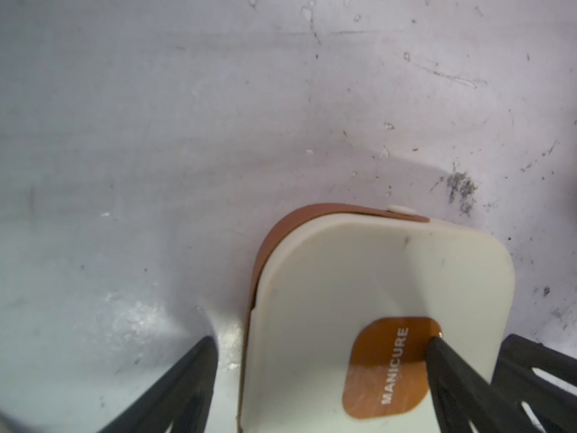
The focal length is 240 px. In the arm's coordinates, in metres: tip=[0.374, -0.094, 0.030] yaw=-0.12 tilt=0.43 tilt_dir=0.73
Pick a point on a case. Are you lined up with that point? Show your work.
Case: at (377, 277)
Spot straight below the gripper: (325, 351)
Error right in the image: about 0.014 m
Error up in the image: about 0.032 m
Image right, in the arm's axes = (cos(yaw), sin(yaw)) = (cos(-0.12), sin(-0.12)) = (0.993, -0.120)
Image up, in the arm's axes = (-sin(yaw), cos(yaw)) = (0.120, 0.993)
Move = error right * image right + error up * image up = 0.014 * (0.993, -0.120) + 0.032 * (0.120, 0.993) = (0.018, 0.030) m
New position = tip + move = (0.374, -0.094) + (0.018, 0.030) = (0.392, -0.064) m
Length of the move = sqrt(0.018^2 + 0.030^2) = 0.035 m
Lined up (within 0.02 m)? 0.035 >= 0.02, so no
